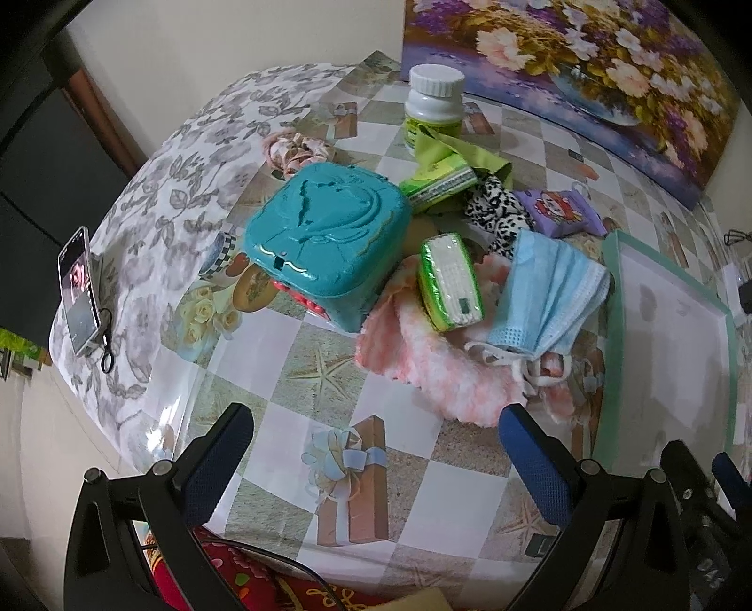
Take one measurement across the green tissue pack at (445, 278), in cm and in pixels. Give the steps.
Actual size ≈ 4.8 cm
Endpoints: (434, 237), (460, 328)
Size in the image = sqrt((460 - 434)^2 + (328 - 237)^2) = 95 px
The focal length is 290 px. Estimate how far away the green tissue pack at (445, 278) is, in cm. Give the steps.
Distance from the camera = focal length * actual size / size in the image = 290 * 4.8 / 95 = 14.7 cm
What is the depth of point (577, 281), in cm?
15.2
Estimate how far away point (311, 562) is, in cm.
15.5
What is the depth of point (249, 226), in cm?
14.9
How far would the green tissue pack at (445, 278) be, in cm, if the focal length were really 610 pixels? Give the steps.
Distance from the camera = focal length * actual size / size in the image = 610 * 4.8 / 95 = 30.8 cm
